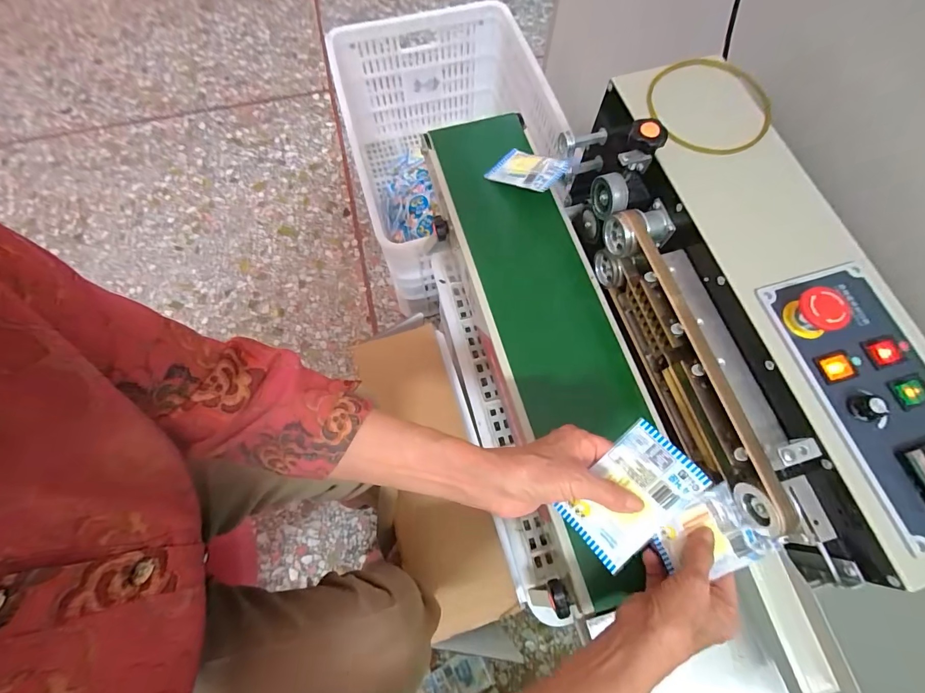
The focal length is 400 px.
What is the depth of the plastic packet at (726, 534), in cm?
36.3
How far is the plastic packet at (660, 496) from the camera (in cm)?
31.7
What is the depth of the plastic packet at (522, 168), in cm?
53.0
